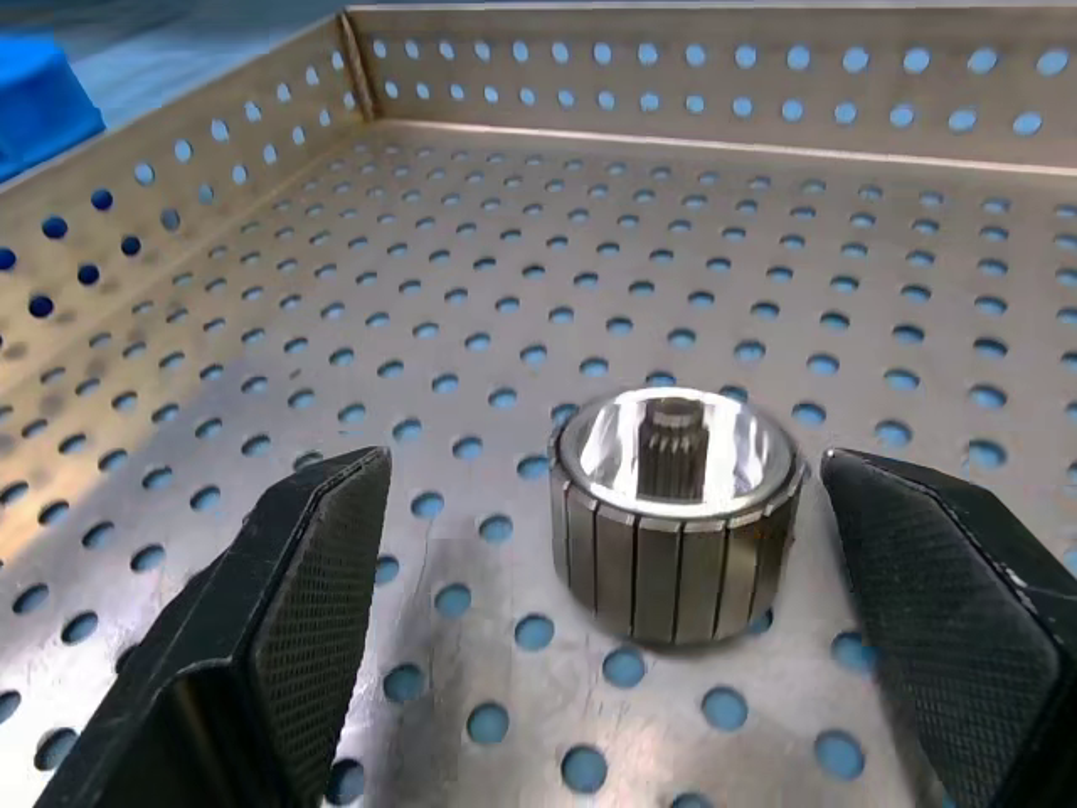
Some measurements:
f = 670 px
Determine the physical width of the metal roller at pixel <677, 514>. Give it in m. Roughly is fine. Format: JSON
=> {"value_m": 0.03}
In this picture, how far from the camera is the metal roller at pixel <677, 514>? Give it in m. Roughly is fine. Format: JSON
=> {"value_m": 0.09}
